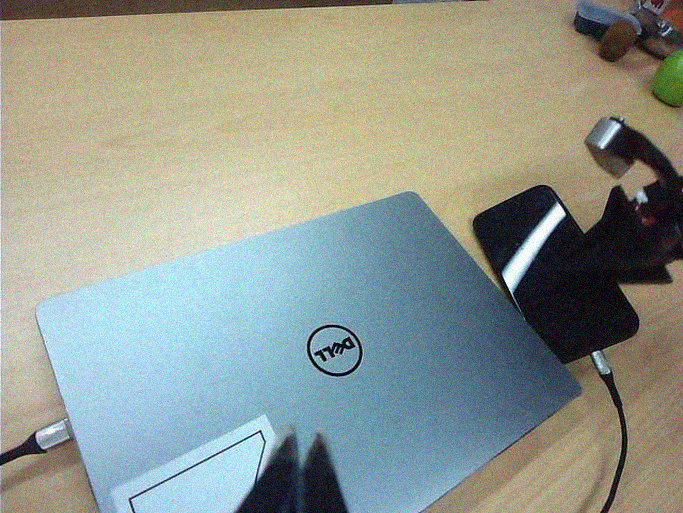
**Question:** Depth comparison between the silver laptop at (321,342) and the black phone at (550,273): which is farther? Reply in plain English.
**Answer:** The black phone, I'd say.

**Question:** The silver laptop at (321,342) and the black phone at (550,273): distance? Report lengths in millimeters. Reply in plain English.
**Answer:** Somewhere around 227 mm.

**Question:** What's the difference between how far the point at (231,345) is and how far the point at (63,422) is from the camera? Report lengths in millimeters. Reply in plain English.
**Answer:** It's 46 mm deeper.

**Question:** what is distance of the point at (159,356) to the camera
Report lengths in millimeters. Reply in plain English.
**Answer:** I'd estimate 309 mm.

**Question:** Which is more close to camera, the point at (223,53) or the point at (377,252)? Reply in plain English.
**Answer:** The point at (377,252) is the nearer one.

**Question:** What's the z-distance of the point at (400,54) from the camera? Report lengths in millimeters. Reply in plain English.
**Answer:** Roughly 679 mm.

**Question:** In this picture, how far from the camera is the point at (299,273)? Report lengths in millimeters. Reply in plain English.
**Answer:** 375 mm or so.

